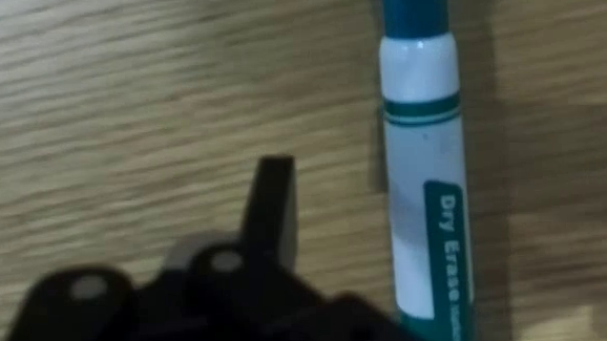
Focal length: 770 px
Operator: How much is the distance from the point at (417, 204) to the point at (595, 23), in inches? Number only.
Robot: 2.3
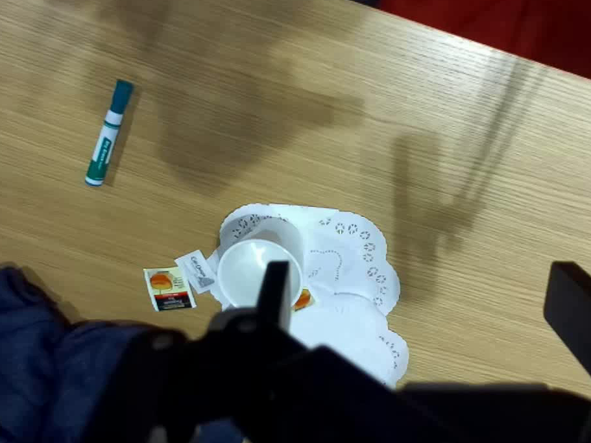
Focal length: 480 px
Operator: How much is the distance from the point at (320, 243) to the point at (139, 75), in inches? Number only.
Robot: 11.3
